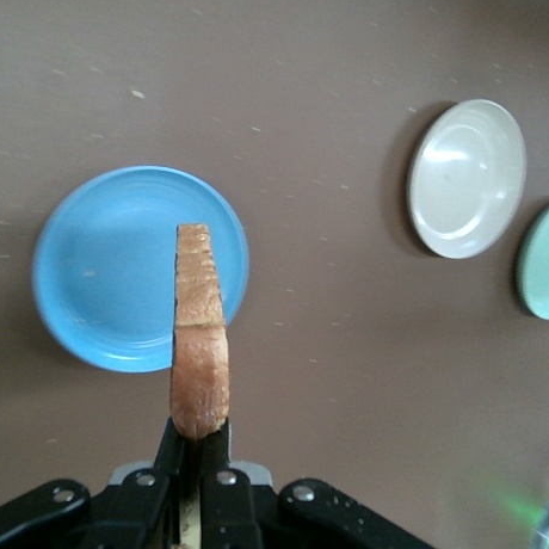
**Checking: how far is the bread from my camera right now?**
Approximately 14 cm.

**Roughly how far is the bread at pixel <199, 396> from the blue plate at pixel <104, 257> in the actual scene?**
My estimate is 31 cm.

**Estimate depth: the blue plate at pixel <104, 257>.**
About 43 cm from the camera.

